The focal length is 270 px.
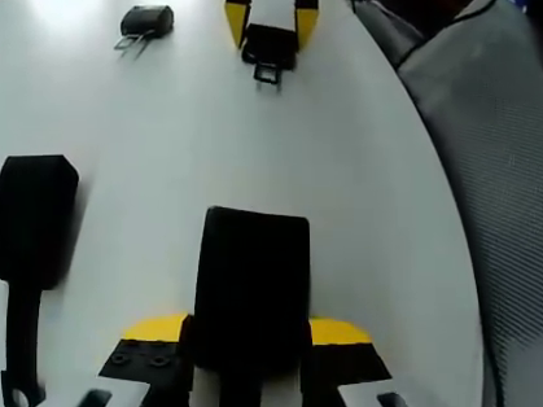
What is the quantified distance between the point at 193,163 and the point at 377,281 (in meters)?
0.14

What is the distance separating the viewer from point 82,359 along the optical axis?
103 millimetres

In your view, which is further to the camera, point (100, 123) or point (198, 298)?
point (100, 123)

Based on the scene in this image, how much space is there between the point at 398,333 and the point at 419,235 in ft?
0.24

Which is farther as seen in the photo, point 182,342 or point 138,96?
point 138,96

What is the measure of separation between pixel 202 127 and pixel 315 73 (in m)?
0.14

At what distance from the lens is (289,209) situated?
17.1 cm

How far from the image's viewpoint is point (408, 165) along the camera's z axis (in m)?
0.21

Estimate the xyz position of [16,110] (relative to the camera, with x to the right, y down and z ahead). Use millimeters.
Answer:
(-237, -84, 162)

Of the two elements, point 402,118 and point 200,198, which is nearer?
point 200,198

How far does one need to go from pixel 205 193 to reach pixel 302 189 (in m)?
0.06

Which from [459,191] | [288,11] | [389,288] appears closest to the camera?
[389,288]

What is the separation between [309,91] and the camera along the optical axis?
23.2cm

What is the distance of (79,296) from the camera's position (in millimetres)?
118

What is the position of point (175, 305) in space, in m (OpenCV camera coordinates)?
(-0.049, 0.054, 0.130)

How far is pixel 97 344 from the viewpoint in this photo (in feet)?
0.36

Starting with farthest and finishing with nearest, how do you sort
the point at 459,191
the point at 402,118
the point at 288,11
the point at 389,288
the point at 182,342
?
the point at 288,11, the point at 402,118, the point at 459,191, the point at 389,288, the point at 182,342

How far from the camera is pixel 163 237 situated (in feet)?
0.48

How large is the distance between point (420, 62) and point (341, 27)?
0.464 ft

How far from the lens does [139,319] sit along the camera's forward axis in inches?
4.81

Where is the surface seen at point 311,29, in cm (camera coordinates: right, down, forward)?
(4.1, -16.0, 21.6)

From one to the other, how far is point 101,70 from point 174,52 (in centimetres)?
7.5

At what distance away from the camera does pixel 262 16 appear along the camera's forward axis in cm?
29.9
